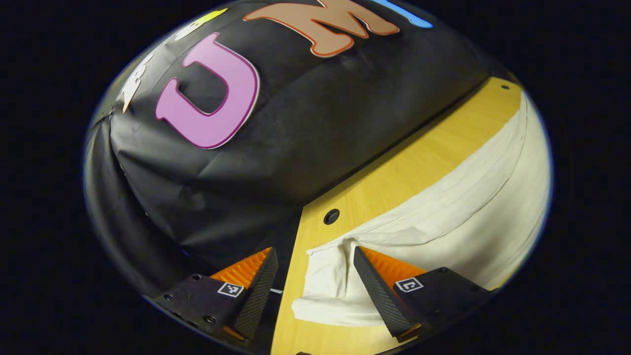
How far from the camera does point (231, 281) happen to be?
0.232ft

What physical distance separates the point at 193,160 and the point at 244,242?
1.311 feet

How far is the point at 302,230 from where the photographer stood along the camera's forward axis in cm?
45.2

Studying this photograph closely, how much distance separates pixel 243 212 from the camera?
0.482 meters

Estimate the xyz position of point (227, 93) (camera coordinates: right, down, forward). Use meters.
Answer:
(-0.187, -0.210, 0.250)

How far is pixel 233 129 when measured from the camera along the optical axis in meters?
0.296

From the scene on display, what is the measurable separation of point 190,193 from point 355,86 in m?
0.563

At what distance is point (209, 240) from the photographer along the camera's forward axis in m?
0.480

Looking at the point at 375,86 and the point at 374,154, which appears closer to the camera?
the point at 375,86

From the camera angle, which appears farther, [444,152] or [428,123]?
[428,123]

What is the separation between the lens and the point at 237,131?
30.1 cm

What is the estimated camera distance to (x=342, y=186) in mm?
482

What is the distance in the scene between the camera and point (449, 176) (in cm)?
20.9

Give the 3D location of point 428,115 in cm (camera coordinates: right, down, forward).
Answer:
(33.1, -21.4, 33.5)

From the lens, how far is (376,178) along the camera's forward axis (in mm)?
394

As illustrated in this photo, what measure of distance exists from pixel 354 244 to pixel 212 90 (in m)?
0.470

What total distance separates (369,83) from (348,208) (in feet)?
1.133

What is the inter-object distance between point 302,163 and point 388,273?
33.1 centimetres

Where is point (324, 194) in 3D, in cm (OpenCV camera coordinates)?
(3.0, 5.4, 52.2)

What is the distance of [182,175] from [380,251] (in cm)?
53.2
